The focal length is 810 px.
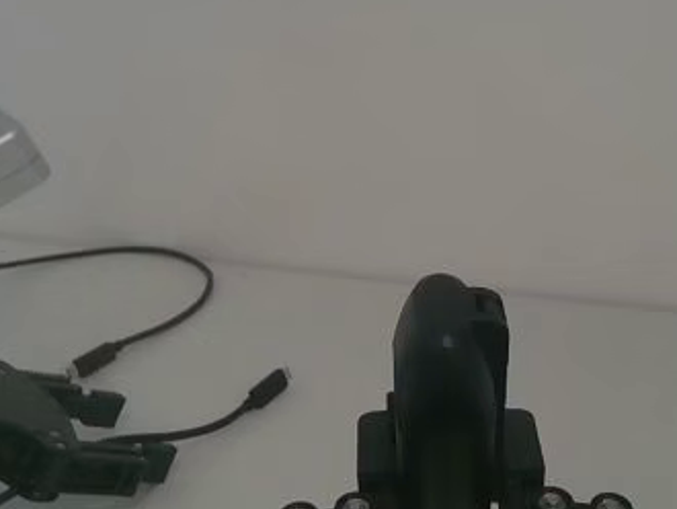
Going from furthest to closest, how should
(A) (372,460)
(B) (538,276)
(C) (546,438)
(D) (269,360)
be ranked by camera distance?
(B) (538,276) > (D) (269,360) > (C) (546,438) > (A) (372,460)

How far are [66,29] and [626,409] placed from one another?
0.494m

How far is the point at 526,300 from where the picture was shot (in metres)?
0.614

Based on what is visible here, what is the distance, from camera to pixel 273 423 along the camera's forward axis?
0.507 metres

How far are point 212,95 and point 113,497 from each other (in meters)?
0.314

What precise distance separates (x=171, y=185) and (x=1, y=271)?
149mm

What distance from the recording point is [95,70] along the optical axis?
649mm

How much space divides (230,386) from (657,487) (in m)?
0.275

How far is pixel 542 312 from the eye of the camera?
601mm

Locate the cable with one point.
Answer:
(271, 386)

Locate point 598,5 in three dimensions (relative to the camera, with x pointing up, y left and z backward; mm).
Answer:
(167, -174, -530)

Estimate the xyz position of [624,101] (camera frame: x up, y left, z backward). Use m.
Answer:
(0.108, -0.203, -0.558)

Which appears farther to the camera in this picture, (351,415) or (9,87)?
(9,87)

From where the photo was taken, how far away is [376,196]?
25.35 inches

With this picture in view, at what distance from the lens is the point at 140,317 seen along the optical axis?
0.612 m

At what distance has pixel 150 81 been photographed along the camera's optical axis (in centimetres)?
64.1

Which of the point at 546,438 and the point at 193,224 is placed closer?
the point at 546,438

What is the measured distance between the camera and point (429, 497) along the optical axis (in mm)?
154
